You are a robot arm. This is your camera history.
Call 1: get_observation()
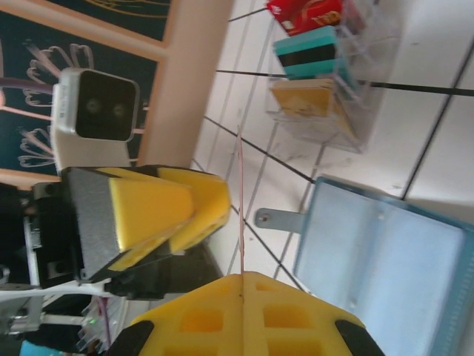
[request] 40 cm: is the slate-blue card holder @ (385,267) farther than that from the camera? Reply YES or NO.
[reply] NO
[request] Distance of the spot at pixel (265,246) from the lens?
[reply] around 35.7 cm
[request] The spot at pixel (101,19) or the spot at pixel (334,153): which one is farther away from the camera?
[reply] the spot at pixel (101,19)
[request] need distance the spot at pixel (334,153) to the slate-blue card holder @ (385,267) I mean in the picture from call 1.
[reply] around 11.4 cm
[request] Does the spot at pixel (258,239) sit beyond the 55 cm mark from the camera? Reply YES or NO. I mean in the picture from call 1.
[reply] NO
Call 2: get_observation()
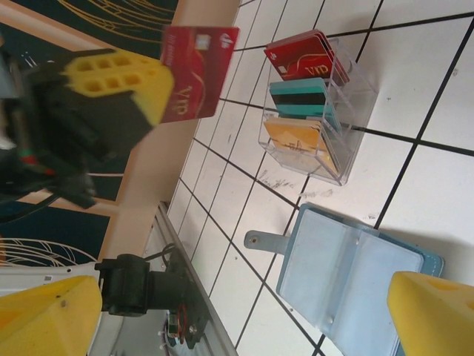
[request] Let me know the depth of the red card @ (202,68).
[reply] around 20.8 cm
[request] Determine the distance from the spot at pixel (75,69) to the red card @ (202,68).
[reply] around 8.2 cm
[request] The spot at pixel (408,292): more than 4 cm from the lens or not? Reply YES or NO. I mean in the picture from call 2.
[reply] YES
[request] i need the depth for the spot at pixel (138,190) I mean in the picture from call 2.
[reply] around 74.3 cm
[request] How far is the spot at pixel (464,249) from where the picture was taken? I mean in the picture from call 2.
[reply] around 18.7 cm
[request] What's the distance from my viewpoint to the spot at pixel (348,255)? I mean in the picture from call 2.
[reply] around 24.5 cm
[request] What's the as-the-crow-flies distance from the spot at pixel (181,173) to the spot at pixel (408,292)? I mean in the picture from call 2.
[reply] around 64.1 cm
